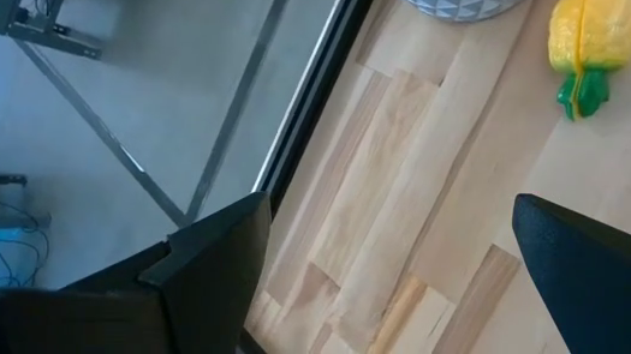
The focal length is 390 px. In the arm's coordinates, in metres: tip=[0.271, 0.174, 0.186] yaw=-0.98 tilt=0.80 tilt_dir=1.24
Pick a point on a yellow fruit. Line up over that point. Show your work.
Yellow fruit: at (591, 28)
Spot straight below the gripper: (519, 229)
Offset right in the picture ≈ 0.060 m
Offset up in the picture ≈ 0.107 m
Picture right, in the arm's axes = (cos(yaw), sin(yaw)) = (cos(-0.98), sin(-0.98)) = (0.557, -0.830)
Picture up, in the arm's axes = (-sin(yaw), cos(yaw)) = (0.830, 0.557)
Move = offset right · picture right + offset up · picture up = 0.060 · (0.557, -0.830) + 0.107 · (0.830, 0.557) = (0.122, 0.010) m
Target = tip + move = (0.271, 0.174) + (0.122, 0.010) = (0.393, 0.184) m
Length of the move = √(0.122² + 0.010²) = 0.122 m
Already lined up (within 0.02 m)? 0.122 ≥ 0.02, so no
